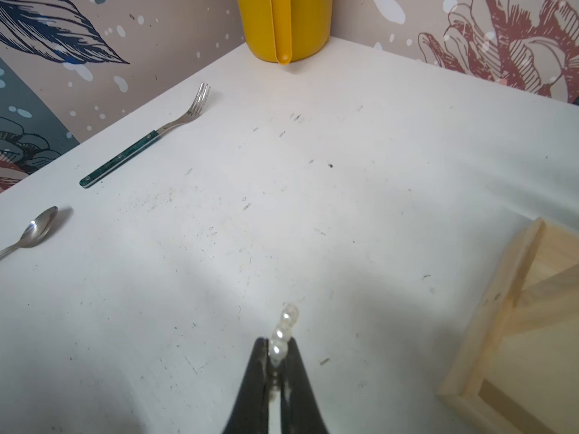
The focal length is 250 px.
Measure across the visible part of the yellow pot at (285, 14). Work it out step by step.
Physical size ≈ 14.7 cm
Edge pixels: (243, 25), (330, 25)
Size in pixels = 330 - 243 = 87 px
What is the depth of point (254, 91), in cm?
40.7
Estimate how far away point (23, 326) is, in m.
0.23
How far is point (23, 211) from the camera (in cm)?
31.6
